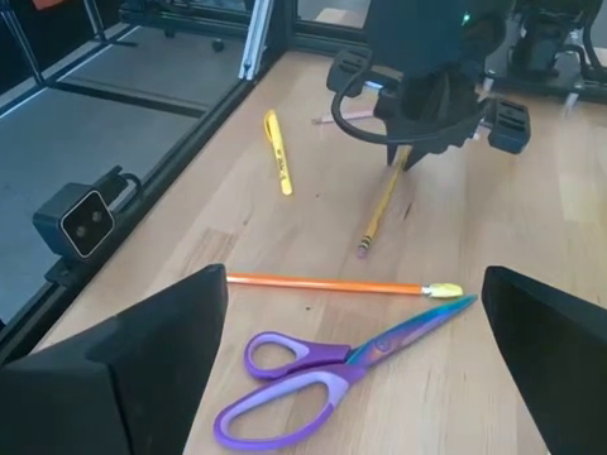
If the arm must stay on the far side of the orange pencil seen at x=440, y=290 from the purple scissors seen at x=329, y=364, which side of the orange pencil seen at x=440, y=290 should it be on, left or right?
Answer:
right
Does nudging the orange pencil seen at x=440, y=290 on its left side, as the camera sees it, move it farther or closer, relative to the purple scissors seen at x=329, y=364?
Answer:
farther
